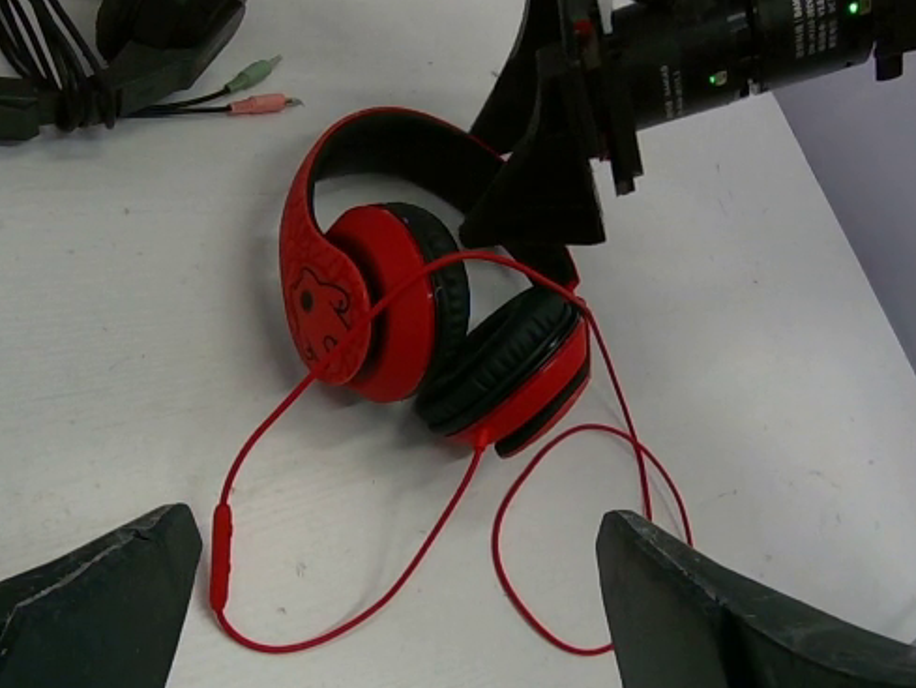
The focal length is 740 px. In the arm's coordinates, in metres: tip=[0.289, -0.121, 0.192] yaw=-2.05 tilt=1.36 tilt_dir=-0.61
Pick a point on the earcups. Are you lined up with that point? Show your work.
Earcups: pixel (398, 308)
Where the gripper would land if lowered straight down: (183, 648)
Error right in the image ≈ 0.049 m
Error up in the image ≈ 0.128 m
Image right, in the arm's axes = (cos(yaw), sin(yaw)) = (cos(-2.05), sin(-2.05)) = (-0.461, -0.887)
Image up, in the arm's axes = (-sin(yaw), cos(yaw)) = (0.887, -0.461)
Move = error right × image right + error up × image up = 0.049 × (-0.461, -0.887) + 0.128 × (0.887, -0.461) = (0.091, -0.102) m
Goal = tip + move = (0.289, -0.121) + (0.091, -0.102) = (0.380, -0.223) m
Distance to move = √(0.091² + (-0.102)²) = 0.137 m
Lined up (within 0.02 m)? 0.137 ≥ 0.02, so no
